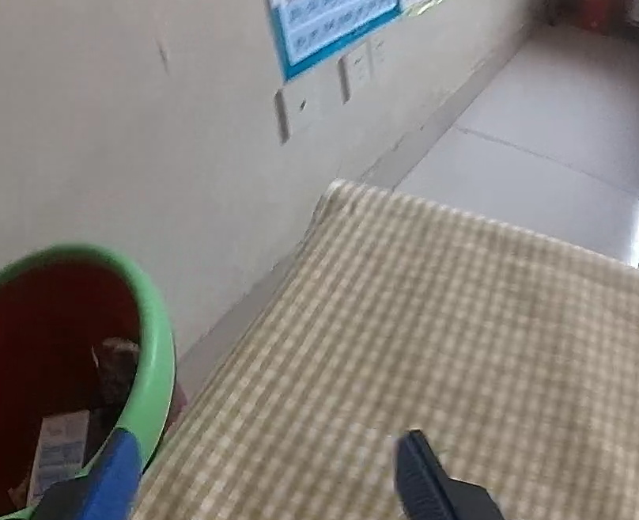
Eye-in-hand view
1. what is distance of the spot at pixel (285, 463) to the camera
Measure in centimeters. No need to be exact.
24 cm.
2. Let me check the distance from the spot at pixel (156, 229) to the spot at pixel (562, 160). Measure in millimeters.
1050 mm.
